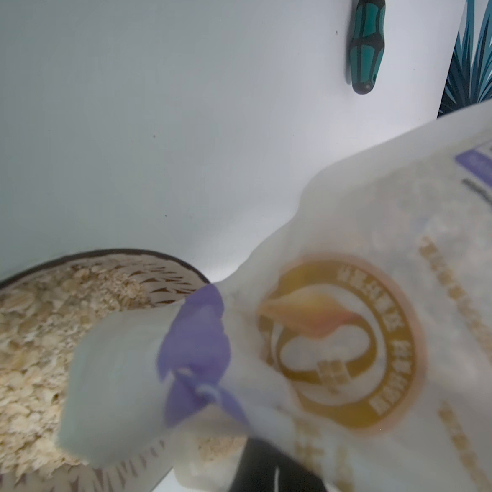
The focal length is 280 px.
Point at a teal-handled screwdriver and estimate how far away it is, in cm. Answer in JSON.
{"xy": [366, 48], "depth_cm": 24.7}
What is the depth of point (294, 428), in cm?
6.2
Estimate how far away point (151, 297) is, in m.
0.143
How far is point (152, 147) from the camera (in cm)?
14.7
